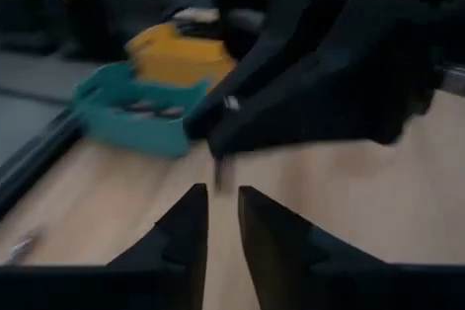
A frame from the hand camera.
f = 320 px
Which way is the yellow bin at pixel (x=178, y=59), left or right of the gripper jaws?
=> Left.
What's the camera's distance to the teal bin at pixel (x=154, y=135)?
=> Approx. 341 millimeters.
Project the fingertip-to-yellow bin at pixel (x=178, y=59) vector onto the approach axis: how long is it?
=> Approx. 347 millimeters.
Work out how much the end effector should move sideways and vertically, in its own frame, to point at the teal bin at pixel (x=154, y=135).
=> 52 millimeters to the left, 54 millimeters down.
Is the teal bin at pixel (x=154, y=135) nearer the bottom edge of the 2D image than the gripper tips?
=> No.
